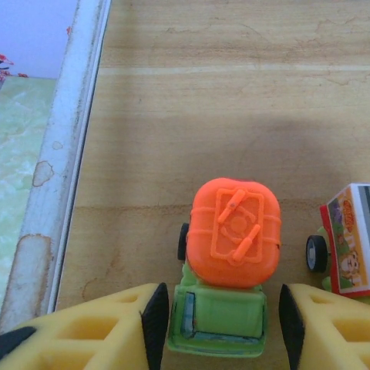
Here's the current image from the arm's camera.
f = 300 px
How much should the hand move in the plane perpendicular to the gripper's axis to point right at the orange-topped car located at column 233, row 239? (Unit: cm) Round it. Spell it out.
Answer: Zero centimetres to the right, two centimetres up.
